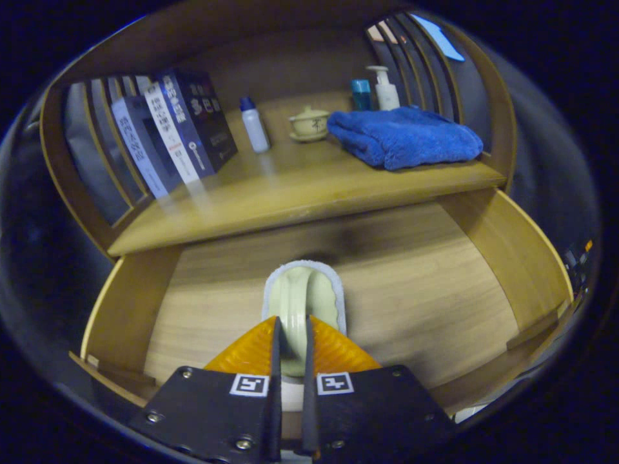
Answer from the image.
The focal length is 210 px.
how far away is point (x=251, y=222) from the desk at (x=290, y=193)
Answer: 5 cm.
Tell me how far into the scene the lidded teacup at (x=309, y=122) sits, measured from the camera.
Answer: 34 cm.
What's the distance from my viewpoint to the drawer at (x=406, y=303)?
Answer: 22 cm.
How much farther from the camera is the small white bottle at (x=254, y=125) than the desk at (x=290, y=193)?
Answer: 13 cm.
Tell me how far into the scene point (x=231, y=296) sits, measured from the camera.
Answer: 27 cm.
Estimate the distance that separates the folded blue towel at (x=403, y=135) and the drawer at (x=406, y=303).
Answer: 22 cm.
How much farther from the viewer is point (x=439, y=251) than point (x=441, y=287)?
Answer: 5 cm.
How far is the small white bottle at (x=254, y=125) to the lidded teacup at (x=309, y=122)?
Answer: 10 cm.
